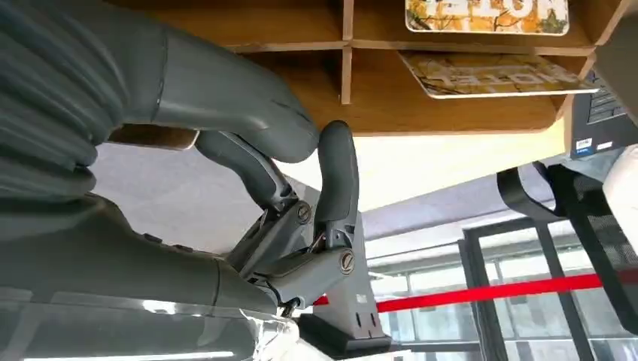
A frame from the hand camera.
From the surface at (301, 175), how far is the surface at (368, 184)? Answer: About 11.3cm.
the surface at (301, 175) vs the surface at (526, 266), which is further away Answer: The surface at (526, 266).
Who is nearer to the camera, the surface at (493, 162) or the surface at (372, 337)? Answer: The surface at (493, 162).
